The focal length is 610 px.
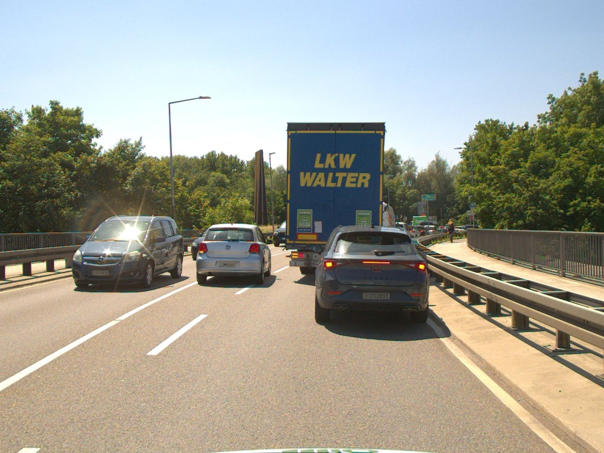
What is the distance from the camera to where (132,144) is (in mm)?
40728

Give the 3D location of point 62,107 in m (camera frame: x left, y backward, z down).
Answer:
(15.51, -39.32, -7.36)

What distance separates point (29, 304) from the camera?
36.2 ft

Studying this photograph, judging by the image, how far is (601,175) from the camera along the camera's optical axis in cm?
5364

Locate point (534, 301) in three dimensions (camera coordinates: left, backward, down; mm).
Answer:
(-2616, -6887, 800)

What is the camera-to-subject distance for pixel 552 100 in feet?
235

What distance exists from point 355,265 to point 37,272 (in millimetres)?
11169

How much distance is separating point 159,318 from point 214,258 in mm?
5108

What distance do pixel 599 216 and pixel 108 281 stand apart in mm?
41763

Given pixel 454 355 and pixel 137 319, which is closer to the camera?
pixel 454 355

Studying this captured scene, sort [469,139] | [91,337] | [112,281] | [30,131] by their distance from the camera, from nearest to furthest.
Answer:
[91,337] < [112,281] < [30,131] < [469,139]

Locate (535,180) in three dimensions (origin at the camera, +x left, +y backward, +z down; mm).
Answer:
(-17722, -46330, -3322)

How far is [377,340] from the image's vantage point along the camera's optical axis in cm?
810

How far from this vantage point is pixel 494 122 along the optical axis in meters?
71.3

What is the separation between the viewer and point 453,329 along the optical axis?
8490 millimetres

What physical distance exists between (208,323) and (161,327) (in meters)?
0.70

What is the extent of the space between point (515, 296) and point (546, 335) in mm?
612

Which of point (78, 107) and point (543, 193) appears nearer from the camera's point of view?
point (78, 107)

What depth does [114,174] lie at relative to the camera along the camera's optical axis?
35152 millimetres

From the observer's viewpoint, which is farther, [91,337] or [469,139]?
[469,139]

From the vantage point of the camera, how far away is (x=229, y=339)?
7845 mm

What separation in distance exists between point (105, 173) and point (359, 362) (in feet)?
102

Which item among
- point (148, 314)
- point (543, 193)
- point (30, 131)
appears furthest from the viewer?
point (543, 193)
